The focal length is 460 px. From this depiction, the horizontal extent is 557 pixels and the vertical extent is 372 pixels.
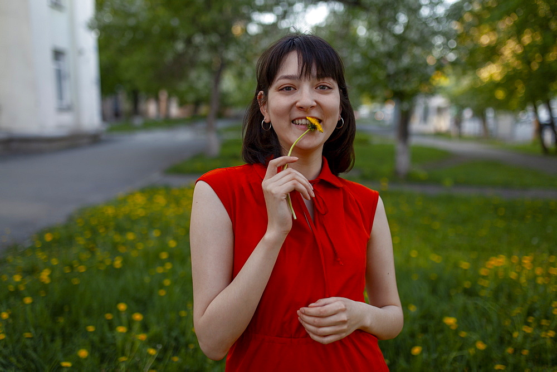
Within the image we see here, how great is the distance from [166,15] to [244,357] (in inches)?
442

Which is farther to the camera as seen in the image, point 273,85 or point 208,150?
point 208,150

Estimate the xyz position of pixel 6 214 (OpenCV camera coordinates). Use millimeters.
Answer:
(-4035, 425, 6875)

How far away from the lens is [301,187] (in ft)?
4.56

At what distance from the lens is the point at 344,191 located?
69.1 inches

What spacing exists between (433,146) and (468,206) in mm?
16809

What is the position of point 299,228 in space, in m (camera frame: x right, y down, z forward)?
(0.07, 0.15, 1.58)

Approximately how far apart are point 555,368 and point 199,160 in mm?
11755

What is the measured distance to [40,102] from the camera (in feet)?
51.9

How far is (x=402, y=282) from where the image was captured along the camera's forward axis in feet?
13.9

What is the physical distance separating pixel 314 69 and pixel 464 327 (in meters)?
2.64

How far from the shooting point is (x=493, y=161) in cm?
1612

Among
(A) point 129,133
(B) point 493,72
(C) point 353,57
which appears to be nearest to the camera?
(C) point 353,57

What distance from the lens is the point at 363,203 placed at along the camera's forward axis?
181 centimetres

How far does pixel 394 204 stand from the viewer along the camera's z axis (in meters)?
7.97

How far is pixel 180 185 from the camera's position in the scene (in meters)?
9.75

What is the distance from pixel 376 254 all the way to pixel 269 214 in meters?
0.64

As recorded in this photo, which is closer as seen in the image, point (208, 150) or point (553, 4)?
point (553, 4)

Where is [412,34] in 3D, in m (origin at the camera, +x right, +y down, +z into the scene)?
(2.69, -3.05, 9.32)

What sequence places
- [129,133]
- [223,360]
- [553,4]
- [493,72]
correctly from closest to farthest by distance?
[223,360] → [553,4] → [493,72] → [129,133]

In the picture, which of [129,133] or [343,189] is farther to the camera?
[129,133]

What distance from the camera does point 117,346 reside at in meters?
2.95

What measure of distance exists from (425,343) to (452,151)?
19203 mm
